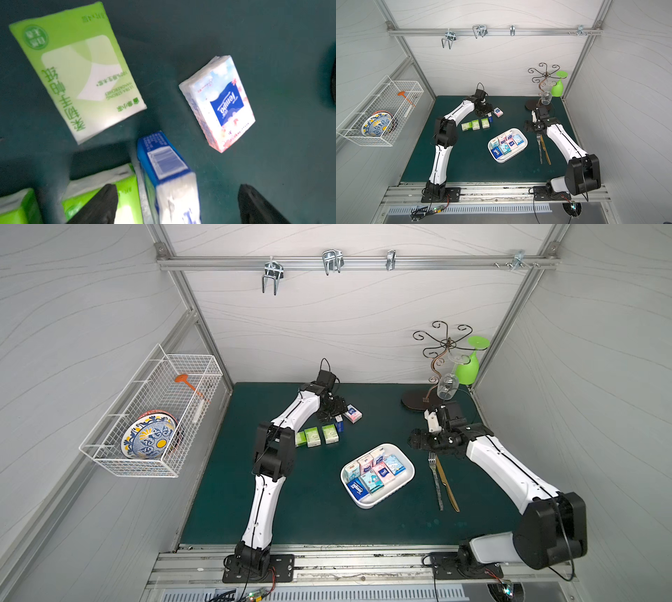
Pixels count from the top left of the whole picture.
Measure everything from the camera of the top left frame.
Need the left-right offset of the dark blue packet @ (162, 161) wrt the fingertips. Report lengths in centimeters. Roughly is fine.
1 cm left.

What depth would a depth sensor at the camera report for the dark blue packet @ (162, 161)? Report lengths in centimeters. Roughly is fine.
10 cm.

